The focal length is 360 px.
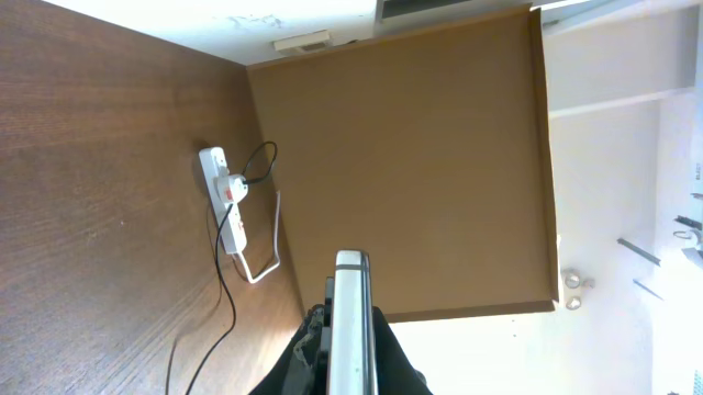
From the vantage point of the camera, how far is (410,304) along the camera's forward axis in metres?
1.110

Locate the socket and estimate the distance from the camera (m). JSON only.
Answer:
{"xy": [225, 198], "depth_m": 0.648}

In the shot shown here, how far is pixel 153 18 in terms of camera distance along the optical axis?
0.483 meters

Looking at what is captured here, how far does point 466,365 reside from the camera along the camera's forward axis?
304.1 cm

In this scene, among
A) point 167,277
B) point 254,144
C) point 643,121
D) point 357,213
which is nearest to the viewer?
point 167,277

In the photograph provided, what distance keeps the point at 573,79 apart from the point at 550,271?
164.1 cm

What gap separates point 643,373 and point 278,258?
347.4 cm

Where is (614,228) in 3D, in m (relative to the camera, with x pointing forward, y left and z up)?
(2.655, -1.967, -0.229)

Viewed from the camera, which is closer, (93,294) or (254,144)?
(93,294)

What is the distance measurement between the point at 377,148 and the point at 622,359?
126.63 inches

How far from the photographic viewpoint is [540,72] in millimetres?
905

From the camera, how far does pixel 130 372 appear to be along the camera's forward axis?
0.404 meters

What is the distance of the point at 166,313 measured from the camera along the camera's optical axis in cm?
48.3

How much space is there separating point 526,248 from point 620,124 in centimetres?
207.3

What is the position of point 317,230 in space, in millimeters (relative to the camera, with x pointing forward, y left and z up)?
(1086, 106, -99)

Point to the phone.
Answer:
[352,318]

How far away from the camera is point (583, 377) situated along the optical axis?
297.6 centimetres

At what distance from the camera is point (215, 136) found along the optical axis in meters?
0.726

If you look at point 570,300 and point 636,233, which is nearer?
point 636,233
